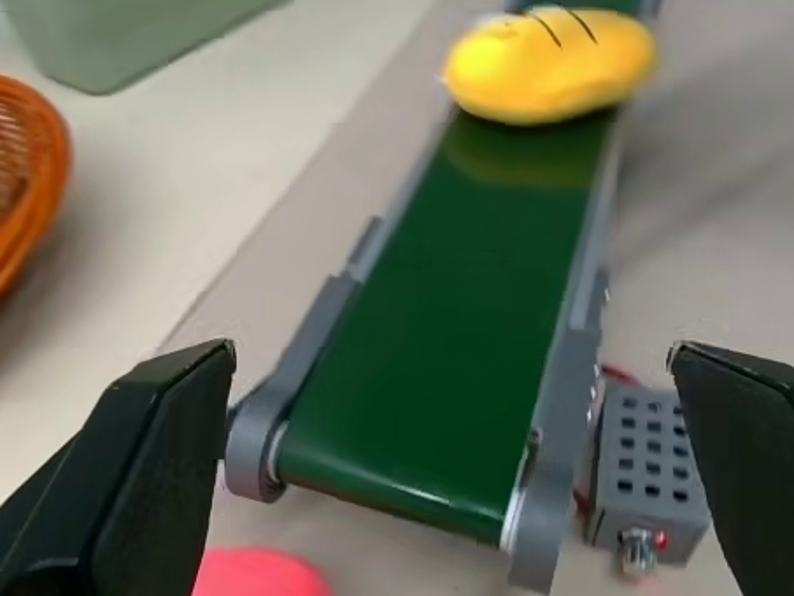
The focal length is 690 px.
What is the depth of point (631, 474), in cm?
24.4
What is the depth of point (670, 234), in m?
0.374
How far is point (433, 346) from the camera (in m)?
0.249
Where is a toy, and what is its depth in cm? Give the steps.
Location: (551, 63)
Edges: (450, 89), (652, 38)
Apparent span = sqrt((652 - 450)^2 + (89 - 38)^2) = 208 px
Physical span: about 10.3 cm
Distance from the camera = focal length * physical span / apparent span = 690 * 10.3 / 208 = 34.2 cm
